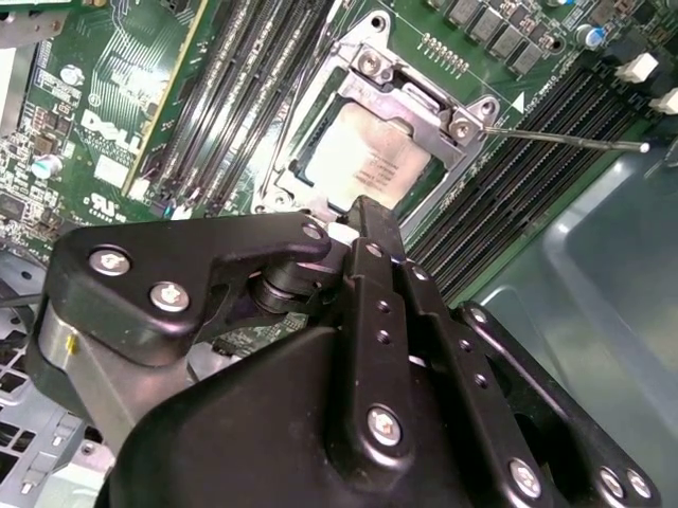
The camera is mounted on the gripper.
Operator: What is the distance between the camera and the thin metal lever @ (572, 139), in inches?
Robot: Roughly 5.0 inches
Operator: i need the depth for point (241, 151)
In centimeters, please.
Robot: Roughly 18.3 centimeters
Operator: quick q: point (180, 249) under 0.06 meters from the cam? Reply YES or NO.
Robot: NO
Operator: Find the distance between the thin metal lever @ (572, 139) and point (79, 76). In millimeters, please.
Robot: Roughly 186 millimeters
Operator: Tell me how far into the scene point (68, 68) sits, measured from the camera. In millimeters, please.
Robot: Roughly 166 millimeters
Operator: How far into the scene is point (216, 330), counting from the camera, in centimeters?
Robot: Roughly 10.1 centimeters
